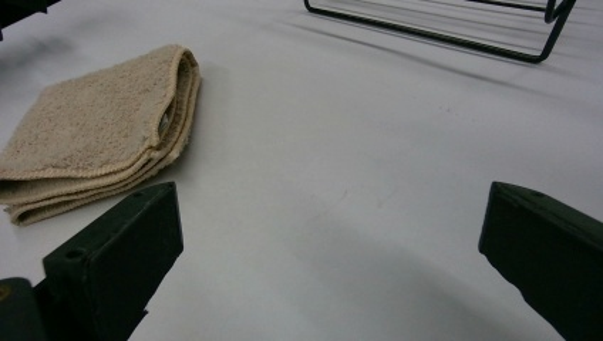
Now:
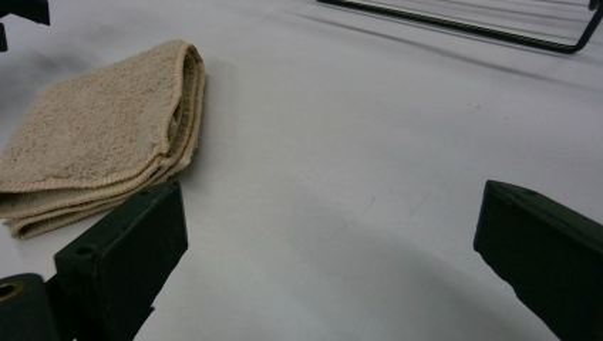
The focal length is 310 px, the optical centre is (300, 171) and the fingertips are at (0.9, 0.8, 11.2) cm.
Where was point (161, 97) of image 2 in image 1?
[155, 96]
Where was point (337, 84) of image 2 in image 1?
[322, 88]
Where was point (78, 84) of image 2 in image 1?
[81, 84]
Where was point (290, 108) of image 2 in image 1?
[277, 109]
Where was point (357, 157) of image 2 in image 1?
[335, 154]
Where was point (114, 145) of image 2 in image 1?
[110, 140]
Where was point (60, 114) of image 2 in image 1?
[62, 111]
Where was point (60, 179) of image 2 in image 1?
[58, 169]
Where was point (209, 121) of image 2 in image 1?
[200, 120]
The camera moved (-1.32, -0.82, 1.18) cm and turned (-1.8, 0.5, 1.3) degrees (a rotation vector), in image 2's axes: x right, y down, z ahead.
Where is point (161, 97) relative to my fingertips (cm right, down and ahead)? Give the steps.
Same point in image 1: (155, 96)
Lens distortion: small
Without the rotation = (155, 96) rotated by (1.8, -0.5, -1.3) degrees = (149, 89)
Disparity in x = 149 - 161 = -12 px
Pixels from centre = 149 - 300 = -151 px
Depth = (focal length * move right - pixels from centre * move ahead) / disparity = (310 * (-1.32) - (-151) * 1.18) / (-12) = (-409.2 - (-178.18)) / (-12) = -231.02 / (-12) = 19.3 cm
Right of the camera = (x - centre x) * depth / focal length = (161 - 300) * 19.3 / 310 = -8.7 cm
Down from the camera = (y - centre y) * depth / focal length = (97 - 171) * 19.3 / 310 = -4.6 cm
Offset = (right, down, depth) - fingertips = (-8.7, -4.6, 19.3) - (0.9, 0.8, 11.2) = (-9.6, -5.4, 8.1) cm
Between the fingers? no
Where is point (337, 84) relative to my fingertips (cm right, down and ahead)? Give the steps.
Same point in image 1: (322, 88)
Lens distortion: small
Without the rotation = (322, 88) rotated by (1.8, -0.5, -1.3) degrees = (317, 77)
Disparity in x = 317 - 337 = -20 px
Pixels from centre = 317 - 300 = 17 px
Depth = (focal length * move right - pixels from centre * move ahead) / disparity = (310 * (-1.32) - 17 * 1.18) / (-20) = (-409.2 - 20.06) / (-20) = -429.26 / (-20) = 21.5 cm
Right of the camera = (x - centre x) * depth / focal length = (337 - 300) * 21.5 / 310 = 2.6 cm
Down from the camera = (y - centre y) * depth / focal length = (84 - 171) * 21.5 / 310 = -6.0 cm
Offset = (right, down, depth) - fingertips = (2.6, -6.0, 21.5) - (0.9, 0.8, 11.2) = (1.7, -6.8, 10.3) cm
Between the fingers? no
